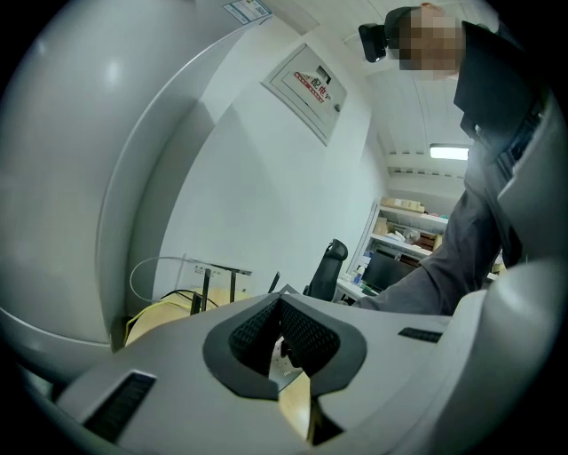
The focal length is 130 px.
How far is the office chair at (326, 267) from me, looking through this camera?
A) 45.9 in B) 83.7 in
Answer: A
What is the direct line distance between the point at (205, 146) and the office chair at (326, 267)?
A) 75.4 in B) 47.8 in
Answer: B
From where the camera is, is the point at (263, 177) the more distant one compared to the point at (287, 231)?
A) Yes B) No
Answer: B
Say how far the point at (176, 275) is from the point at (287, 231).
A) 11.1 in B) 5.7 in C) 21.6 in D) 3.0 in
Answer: C
